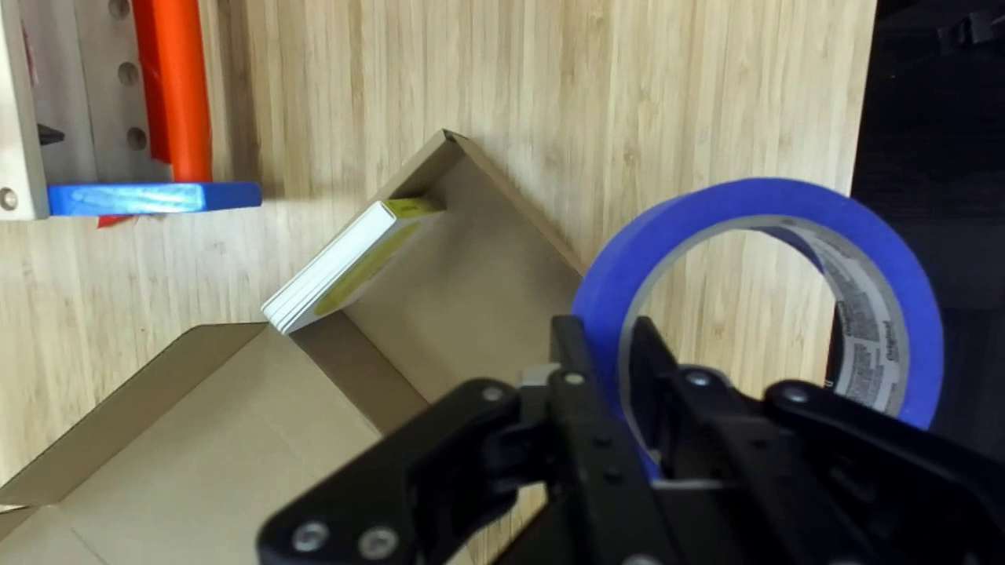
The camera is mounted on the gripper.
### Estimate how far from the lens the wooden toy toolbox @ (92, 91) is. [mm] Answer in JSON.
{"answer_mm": 374}

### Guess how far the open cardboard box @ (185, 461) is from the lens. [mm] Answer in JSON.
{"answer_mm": 312}

